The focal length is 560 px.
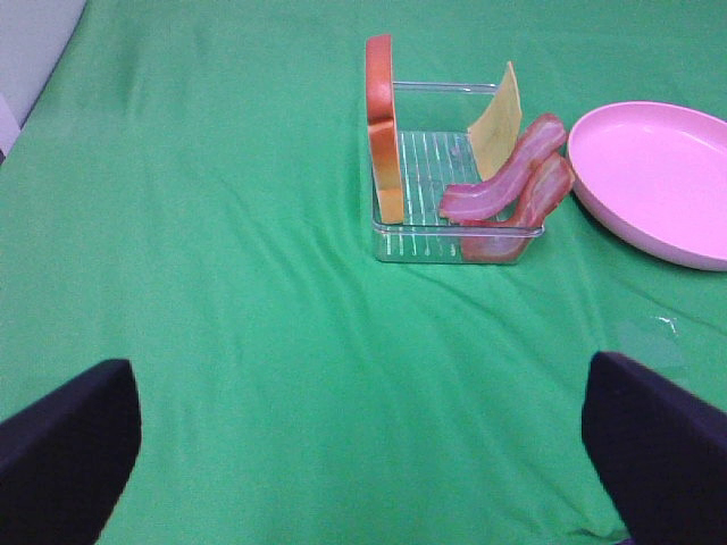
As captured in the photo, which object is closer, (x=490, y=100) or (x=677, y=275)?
(x=677, y=275)

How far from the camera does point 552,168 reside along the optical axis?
431 millimetres

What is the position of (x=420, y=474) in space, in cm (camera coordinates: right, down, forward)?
(3.7, 14.2, 35.4)

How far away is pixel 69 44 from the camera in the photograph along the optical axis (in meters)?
0.639

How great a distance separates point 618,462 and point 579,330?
343 millimetres

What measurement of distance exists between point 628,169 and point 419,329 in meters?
0.282

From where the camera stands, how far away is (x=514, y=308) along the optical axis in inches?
17.29

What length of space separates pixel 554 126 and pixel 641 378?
379mm

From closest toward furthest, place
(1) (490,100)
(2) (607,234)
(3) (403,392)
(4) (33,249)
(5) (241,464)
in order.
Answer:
(5) (241,464)
(3) (403,392)
(4) (33,249)
(2) (607,234)
(1) (490,100)

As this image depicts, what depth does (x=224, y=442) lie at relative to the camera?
36.0cm

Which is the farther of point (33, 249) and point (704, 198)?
point (704, 198)

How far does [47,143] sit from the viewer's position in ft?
1.740

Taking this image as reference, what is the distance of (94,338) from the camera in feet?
1.318

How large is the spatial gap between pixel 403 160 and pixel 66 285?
1.020ft

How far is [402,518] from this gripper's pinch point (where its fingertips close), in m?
0.253

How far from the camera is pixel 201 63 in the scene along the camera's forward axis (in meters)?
0.632

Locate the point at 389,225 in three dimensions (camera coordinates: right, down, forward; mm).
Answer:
(22, -18, 450)

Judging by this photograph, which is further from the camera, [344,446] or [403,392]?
[403,392]

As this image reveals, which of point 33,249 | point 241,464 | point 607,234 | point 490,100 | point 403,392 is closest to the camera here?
point 241,464

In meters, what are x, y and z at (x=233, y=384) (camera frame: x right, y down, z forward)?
(-0.088, 0.094, 0.386)

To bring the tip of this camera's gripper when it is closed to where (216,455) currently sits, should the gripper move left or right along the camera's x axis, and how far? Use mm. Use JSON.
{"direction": "left", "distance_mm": 91}

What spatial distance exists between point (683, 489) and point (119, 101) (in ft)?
1.978

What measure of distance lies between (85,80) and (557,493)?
583mm

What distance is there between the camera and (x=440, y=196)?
20.31 inches

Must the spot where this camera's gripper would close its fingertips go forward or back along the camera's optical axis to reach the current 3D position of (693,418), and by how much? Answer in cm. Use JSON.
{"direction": "back", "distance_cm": 3.1}

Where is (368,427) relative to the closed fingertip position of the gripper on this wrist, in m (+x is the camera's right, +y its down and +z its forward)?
(0.005, 0.087, 0.250)

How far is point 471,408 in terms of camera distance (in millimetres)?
384
